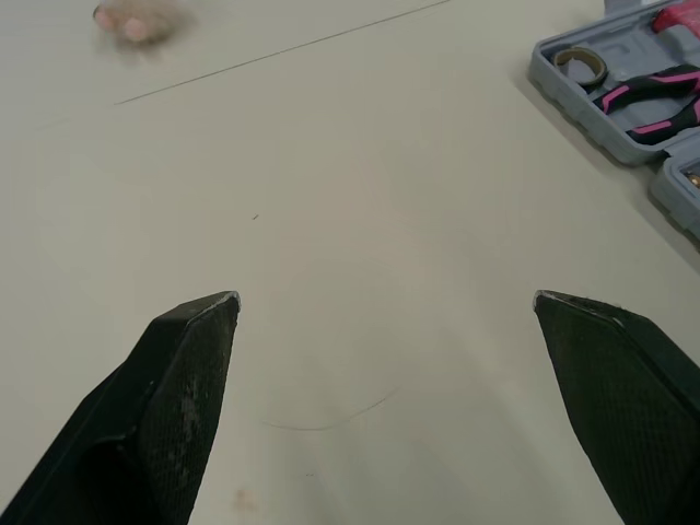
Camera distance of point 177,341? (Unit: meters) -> It's 0.069 m away.
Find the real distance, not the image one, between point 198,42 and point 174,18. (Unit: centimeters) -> Straight line: 3.9 cm.
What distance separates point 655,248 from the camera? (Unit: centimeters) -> Depth: 25.4 cm.
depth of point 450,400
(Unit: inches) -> 8.1 in, roughly.
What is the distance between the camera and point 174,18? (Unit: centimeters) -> It's roughly 35.2 cm from the lens.
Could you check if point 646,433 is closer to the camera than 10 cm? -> Yes.
